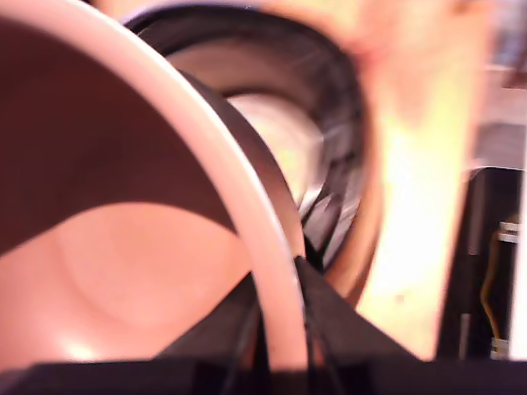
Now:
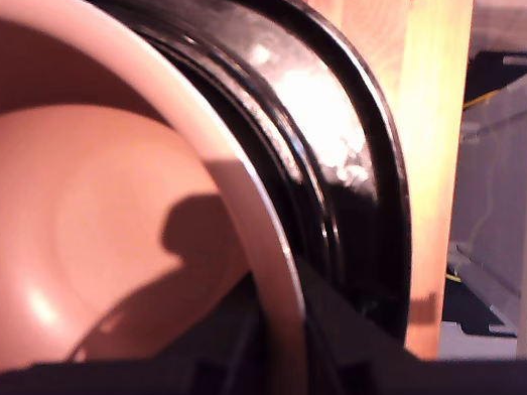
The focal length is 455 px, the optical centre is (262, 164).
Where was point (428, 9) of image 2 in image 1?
[463, 66]
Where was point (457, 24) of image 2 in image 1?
[483, 76]
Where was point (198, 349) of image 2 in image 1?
on the gripper
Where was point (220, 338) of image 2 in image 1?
on the gripper
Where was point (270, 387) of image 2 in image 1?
on the gripper
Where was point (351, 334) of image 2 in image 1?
on the gripper
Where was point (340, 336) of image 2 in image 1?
on the gripper
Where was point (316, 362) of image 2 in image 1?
on the gripper
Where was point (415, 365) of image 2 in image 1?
on the gripper
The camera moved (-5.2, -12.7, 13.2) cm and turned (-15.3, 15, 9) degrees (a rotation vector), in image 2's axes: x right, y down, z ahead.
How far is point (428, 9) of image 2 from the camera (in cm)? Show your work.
Same point in image 1: (463, 66)
Lens distortion: small
Without the rotation = (463, 66) rotated by (15.3, -15, -9) degrees = (318, -82)
Parallax in x = 318 − 428 = -110 px
Pixels from centre = 318 − 262 = 56 px
Depth = (focal length × move right − pixels from centre × move ahead) ÷ parallax = (455 × (-5.2) − 56 × 13.2) ÷ (-110) = (-2366 − 739.2) ÷ (-110) = -3105.2 ÷ (-110) = 28.2 cm
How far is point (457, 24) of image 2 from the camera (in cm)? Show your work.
Same point in image 1: (483, 76)
Lens distortion: small
Without the rotation = (483, 76) rotated by (15.3, -15, -9) degrees = (338, -72)
Parallax in x = 338 − 457 = -119 px
Pixels from centre = 338 − 262 = 76 px
Depth = (focal length × move right − pixels from centre × move ahead) ÷ parallax = (455 × (-5.2) − 76 × 13.2) ÷ (-119) = (-2366 − 1003.2) ÷ (-119) = -3369.2 ÷ (-119) = 28.3 cm
